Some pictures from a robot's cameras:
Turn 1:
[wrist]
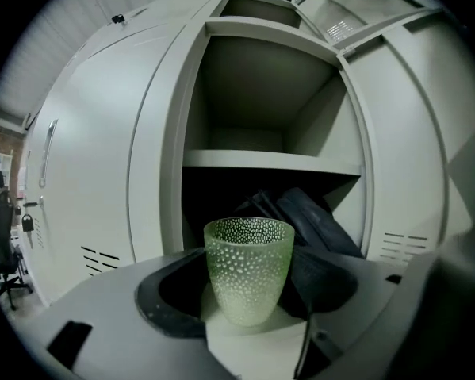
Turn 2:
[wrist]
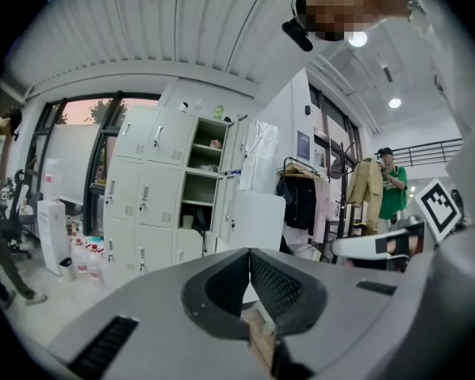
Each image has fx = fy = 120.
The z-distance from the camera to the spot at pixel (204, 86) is 1.300 m.
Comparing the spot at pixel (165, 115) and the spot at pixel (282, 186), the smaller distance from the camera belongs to the spot at pixel (165, 115).
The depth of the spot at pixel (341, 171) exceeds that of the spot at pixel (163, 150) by 0.273 m.
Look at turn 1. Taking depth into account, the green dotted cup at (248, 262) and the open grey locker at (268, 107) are 0.432 m apart.
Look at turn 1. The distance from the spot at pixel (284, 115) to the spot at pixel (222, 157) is 0.387 m.
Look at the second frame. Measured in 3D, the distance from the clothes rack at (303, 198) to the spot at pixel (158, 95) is 2.572 m.
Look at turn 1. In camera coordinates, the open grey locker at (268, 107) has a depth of 0.343 m.
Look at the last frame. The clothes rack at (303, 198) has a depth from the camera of 1.399 m.
